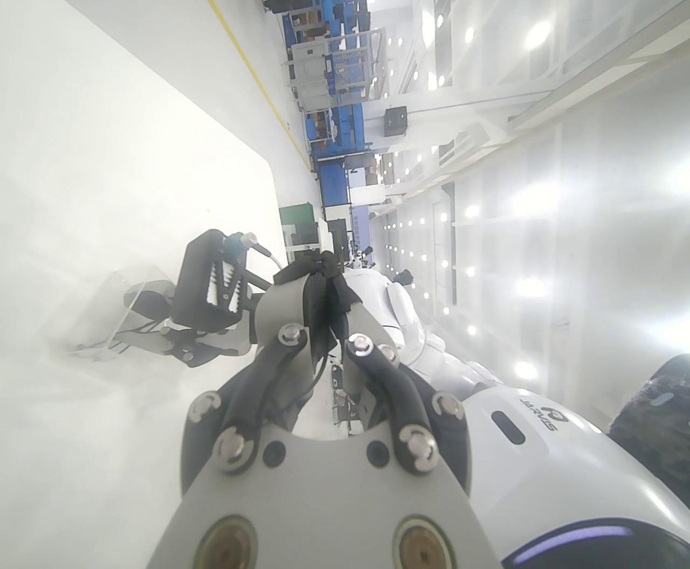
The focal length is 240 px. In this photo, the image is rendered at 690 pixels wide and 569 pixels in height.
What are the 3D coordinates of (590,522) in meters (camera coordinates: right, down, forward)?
(0.312, 0.290, 0.291)

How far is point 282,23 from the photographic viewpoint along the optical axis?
376.7 cm

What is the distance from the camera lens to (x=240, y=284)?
183 mm

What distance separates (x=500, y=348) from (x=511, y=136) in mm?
3879

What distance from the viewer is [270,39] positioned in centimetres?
314.6

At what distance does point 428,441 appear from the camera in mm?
61

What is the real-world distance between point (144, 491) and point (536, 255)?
521.4 cm

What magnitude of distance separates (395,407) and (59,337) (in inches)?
10.67

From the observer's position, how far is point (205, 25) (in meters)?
1.71

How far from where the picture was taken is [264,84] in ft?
9.11

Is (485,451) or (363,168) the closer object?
(485,451)

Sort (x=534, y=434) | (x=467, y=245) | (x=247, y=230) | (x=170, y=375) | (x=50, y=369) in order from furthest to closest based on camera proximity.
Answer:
(x=467, y=245) → (x=247, y=230) → (x=534, y=434) → (x=170, y=375) → (x=50, y=369)

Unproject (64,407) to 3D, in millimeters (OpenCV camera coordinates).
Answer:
(-215, 100, 193)

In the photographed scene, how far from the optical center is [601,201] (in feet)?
10.35

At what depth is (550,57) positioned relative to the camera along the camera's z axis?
3566mm

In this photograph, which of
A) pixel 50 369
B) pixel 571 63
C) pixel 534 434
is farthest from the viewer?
pixel 571 63

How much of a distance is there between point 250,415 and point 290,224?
8.676ft

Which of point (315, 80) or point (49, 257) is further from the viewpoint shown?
point (315, 80)

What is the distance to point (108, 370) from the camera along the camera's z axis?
23.1 centimetres

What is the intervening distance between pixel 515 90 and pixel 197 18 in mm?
4662

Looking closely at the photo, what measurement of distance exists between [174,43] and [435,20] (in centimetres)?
510.8

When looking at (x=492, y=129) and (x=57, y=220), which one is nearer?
(x=57, y=220)

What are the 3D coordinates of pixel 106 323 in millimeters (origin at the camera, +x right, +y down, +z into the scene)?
(-219, 39, 234)
